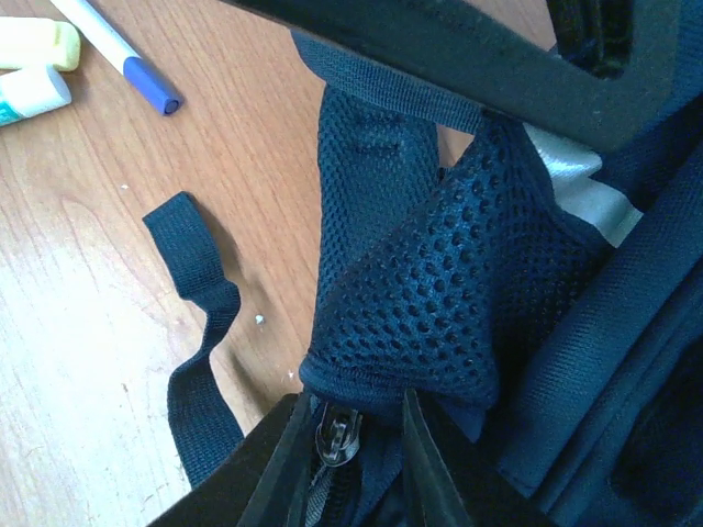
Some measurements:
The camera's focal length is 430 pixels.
Input: Hit the dark strap at (205, 430) sideways toward the farthest side edge of the frame. Which way is that, left or right?
Output: right
Input: From the camera's view, to which side is the gripper displaced from the dark strap at (205, 430), right or left?
Output: right
Input: Turning the photo upside down by spinning it 180 degrees, on which side would the blue-capped white marker at (157, 85) appear, right or left?
Output: right
Input: Pulling the bag at (487, 304) toward the side edge of the photo it's closest to: left or right?
Output: right
Input: After a vertical cut through the gripper's center, which piece, left or right, should I keep to hold on to the blue-capped white marker at (157, 85)?
Output: left
